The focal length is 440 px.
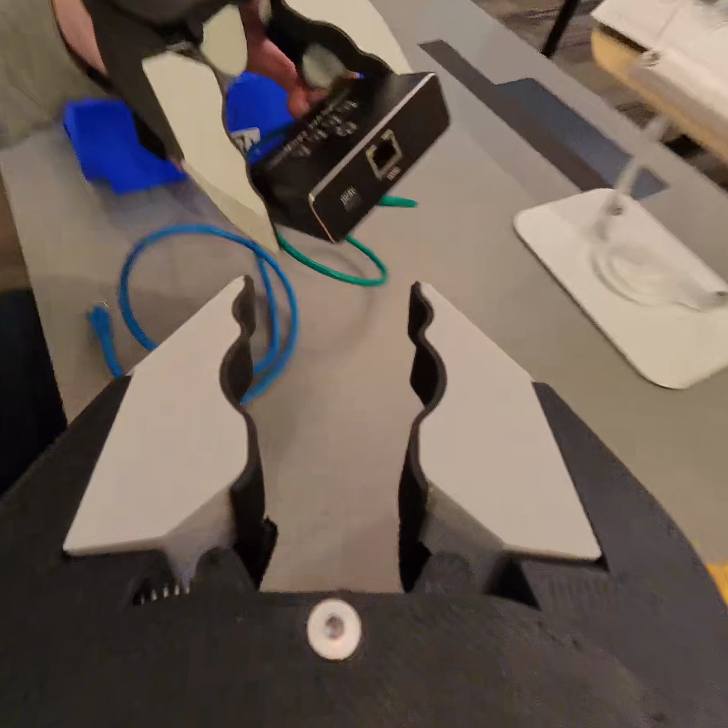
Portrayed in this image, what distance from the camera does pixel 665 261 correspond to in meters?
0.479

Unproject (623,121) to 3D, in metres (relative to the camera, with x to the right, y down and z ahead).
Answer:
(0.357, -0.343, 0.613)

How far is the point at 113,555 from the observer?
61 millimetres

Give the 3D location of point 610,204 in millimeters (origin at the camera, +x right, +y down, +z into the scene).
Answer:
(256, -172, 470)

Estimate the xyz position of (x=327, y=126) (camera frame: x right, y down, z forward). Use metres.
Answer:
(-0.018, -0.111, 0.192)

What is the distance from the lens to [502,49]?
66.1 cm

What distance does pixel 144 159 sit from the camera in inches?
15.26

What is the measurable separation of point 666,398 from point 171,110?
434mm

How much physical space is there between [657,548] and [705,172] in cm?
232.7

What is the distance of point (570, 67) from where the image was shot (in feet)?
6.735

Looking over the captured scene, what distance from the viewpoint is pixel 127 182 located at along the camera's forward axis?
0.397 meters

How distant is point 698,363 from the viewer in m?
0.425

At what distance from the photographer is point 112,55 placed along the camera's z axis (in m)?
0.160

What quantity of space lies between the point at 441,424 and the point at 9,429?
360 millimetres

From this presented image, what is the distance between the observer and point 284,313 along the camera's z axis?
1.241 ft

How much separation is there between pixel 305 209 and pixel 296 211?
11mm
